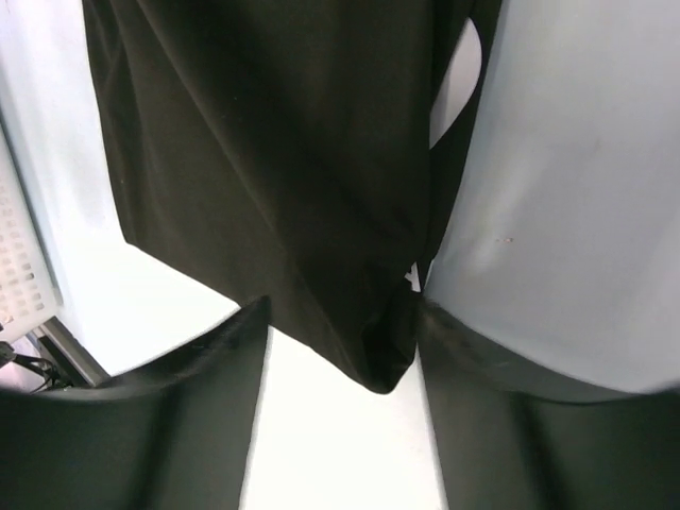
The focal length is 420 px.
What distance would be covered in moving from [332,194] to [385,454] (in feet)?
0.404

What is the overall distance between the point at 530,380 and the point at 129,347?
35.7cm

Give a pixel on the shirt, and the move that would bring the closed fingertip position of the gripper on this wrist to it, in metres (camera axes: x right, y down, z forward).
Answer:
(318, 170), offset (-0.010, -0.045, -0.004)

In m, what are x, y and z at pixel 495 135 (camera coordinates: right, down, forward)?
(0.042, -0.033, 0.121)

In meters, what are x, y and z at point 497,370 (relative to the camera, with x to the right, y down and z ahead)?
(0.029, 0.024, 0.082)

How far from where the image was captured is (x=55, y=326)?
47.2cm

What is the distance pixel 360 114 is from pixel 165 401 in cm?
10.2

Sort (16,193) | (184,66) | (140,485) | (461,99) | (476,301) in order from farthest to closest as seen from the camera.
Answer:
(16,193) > (184,66) > (476,301) > (461,99) > (140,485)

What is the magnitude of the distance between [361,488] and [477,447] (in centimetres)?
15.1

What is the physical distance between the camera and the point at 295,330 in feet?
0.566

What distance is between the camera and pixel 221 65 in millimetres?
160

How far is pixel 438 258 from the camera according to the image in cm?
14.3

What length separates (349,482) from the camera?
212mm

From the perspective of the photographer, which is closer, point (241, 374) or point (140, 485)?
point (140, 485)

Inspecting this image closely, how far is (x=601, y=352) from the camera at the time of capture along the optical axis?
12.0 centimetres

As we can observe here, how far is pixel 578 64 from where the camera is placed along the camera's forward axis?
0.104m

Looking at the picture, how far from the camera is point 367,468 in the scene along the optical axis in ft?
0.653

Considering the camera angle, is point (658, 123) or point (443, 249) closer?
point (658, 123)
